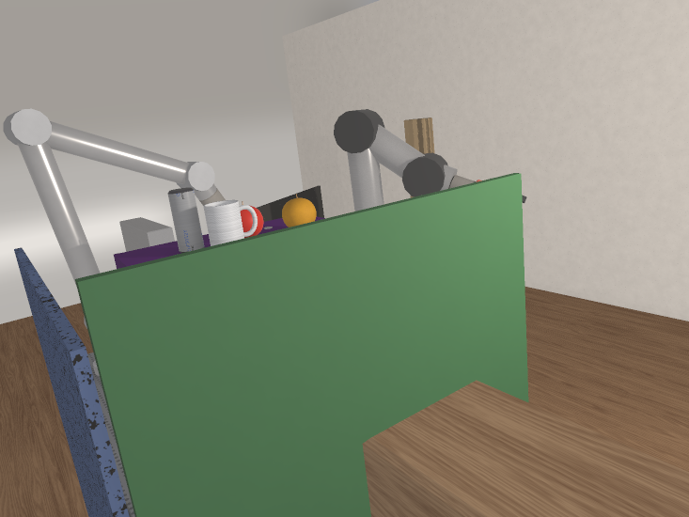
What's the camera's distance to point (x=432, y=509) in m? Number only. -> 0.27
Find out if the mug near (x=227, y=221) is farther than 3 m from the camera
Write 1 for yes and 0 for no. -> 0
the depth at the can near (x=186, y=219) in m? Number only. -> 1.11
